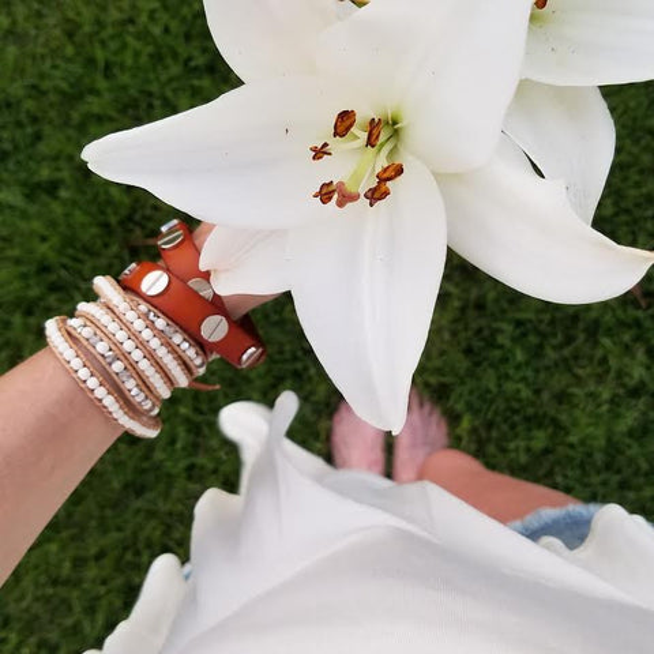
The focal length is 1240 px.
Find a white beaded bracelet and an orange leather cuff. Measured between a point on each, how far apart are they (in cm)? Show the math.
White beaded bracelet: at (94, 382), depth ≈ 54.5 cm
Orange leather cuff: at (192, 300), depth ≈ 55.6 cm
Difference in the image plane ≈ 5.5 cm
Depth difference = 55.6 - 54.5 = 1.1 cm
Total distance = √(difference in the image plane² + depth difference²) = √(5.5² + 1.1²) = 5.6 cm
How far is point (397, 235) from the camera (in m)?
0.396
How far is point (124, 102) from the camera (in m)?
0.781
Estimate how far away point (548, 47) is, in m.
0.383
